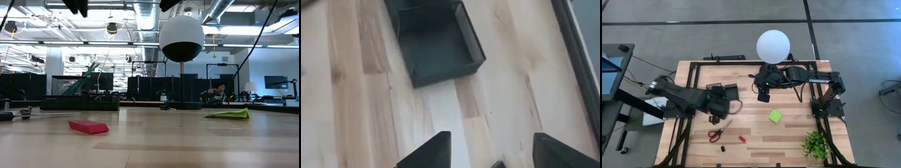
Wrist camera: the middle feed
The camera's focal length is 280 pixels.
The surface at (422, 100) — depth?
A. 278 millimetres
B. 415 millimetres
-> B. 415 millimetres
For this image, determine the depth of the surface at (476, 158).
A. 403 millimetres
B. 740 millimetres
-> A. 403 millimetres
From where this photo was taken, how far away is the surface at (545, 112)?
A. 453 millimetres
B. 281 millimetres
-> A. 453 millimetres
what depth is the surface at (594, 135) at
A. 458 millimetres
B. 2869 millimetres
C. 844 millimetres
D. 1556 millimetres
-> A. 458 millimetres
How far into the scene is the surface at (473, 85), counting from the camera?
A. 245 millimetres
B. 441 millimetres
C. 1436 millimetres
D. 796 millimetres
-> B. 441 millimetres
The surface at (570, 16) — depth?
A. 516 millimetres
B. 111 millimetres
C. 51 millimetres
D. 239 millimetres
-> A. 516 millimetres
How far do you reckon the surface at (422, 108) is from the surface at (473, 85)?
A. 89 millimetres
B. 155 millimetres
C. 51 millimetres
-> A. 89 millimetres
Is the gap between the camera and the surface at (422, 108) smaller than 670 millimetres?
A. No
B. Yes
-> B. Yes
